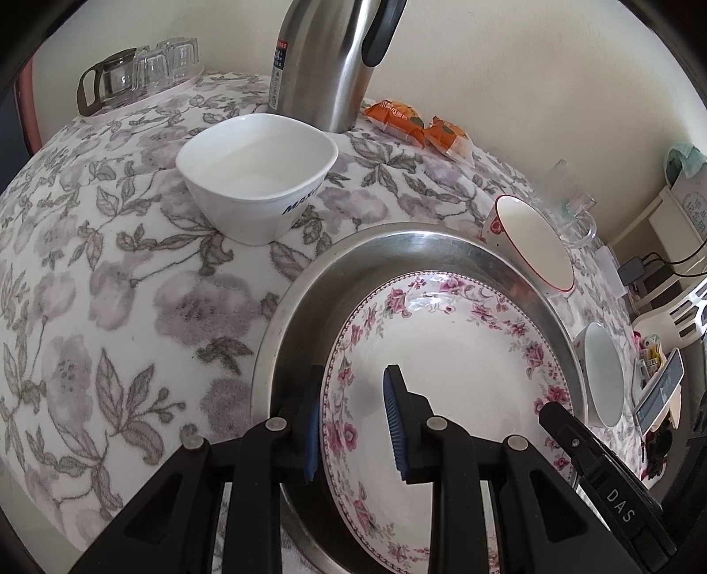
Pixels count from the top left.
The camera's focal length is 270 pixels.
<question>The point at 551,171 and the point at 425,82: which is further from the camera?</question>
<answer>point at 425,82</answer>
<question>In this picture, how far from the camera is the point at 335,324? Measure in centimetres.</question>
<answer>12.6</answer>
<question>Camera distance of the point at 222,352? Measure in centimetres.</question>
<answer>15.5</answer>
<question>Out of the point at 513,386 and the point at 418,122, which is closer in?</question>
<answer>point at 513,386</answer>
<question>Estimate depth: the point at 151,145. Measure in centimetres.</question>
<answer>21.8</answer>
